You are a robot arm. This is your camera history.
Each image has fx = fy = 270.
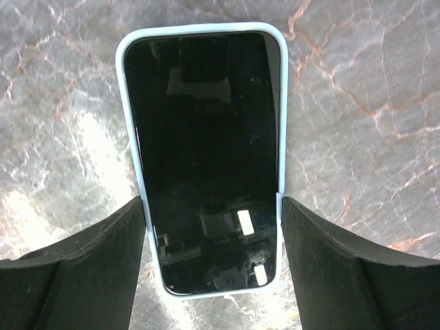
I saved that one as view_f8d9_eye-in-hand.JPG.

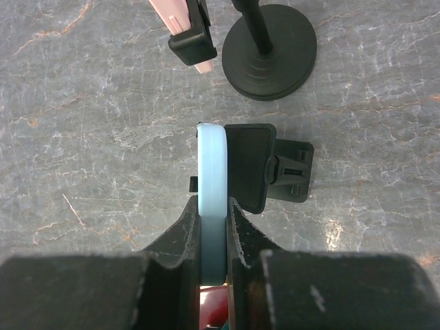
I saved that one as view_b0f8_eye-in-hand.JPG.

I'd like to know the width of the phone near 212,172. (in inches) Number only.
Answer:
0.5
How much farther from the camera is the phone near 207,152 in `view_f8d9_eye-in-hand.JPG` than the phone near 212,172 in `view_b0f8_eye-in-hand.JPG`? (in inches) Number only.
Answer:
1.0
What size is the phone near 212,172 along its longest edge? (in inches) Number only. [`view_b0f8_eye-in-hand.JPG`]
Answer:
2.7
